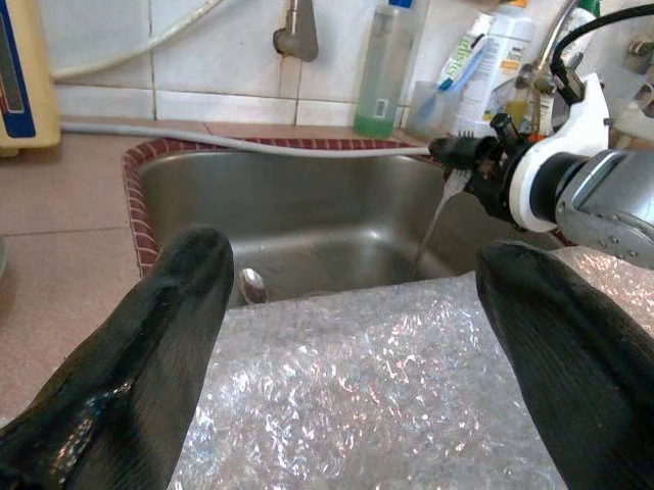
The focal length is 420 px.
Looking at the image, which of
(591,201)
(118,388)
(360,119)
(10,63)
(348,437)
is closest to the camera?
(118,388)

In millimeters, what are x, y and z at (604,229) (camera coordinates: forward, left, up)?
(227, -151, 8)

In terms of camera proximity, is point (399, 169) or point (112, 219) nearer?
point (112, 219)

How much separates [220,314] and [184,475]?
66mm

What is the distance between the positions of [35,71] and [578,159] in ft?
1.28

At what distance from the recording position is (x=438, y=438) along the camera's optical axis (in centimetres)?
15.7

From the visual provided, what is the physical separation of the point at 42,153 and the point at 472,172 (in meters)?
0.38

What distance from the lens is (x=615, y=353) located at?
2.45 inches

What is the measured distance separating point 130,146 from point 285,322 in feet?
1.12

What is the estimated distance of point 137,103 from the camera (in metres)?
0.49

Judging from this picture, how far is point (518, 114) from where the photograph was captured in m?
0.71

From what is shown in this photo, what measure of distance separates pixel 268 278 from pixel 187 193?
14.0 centimetres

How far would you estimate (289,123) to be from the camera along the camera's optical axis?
59.5 centimetres

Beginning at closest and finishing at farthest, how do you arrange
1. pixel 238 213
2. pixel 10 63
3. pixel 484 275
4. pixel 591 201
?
pixel 484 275 < pixel 591 201 < pixel 10 63 < pixel 238 213

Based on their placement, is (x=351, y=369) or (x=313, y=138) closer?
(x=351, y=369)

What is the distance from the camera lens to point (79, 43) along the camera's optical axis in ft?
1.43

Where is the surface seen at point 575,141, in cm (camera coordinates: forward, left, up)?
(27.5, -16.3, 6.8)

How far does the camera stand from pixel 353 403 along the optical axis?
6.16 inches

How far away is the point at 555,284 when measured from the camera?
0.08 meters

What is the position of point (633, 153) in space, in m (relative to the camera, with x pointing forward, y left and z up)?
(0.223, -0.163, 0.049)

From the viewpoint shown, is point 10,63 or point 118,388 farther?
point 10,63

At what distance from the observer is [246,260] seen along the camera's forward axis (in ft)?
1.74
